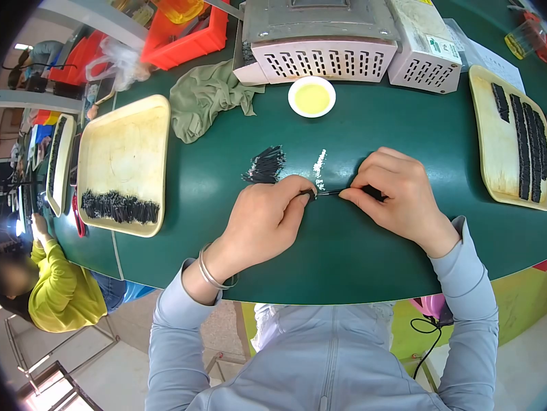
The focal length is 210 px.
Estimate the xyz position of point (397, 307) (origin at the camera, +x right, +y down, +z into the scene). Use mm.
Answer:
(658, 541, 883)

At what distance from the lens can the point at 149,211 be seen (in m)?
0.296

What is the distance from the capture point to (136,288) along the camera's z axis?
0.801 metres

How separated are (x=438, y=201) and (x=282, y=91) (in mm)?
255

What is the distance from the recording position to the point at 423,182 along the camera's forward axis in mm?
162

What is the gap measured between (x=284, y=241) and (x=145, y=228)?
23.5 centimetres

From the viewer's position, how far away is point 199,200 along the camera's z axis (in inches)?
11.19

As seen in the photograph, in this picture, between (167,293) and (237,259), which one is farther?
(167,293)

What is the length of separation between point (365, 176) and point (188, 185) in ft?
0.774

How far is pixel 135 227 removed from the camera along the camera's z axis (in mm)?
297

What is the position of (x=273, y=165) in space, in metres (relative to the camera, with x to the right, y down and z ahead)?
(0.000, -0.049, 0.253)

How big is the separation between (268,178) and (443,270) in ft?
0.806

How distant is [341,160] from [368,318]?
30.9 centimetres

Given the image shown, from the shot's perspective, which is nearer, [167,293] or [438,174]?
[438,174]

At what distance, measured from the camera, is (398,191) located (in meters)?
0.163

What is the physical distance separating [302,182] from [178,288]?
0.203m

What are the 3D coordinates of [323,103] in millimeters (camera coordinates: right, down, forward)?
(60, -126, 234)

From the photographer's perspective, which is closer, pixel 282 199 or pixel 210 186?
pixel 282 199

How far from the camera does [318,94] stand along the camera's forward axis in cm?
22.9

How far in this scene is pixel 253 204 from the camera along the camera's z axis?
20.0cm

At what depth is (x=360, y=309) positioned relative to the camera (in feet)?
1.164
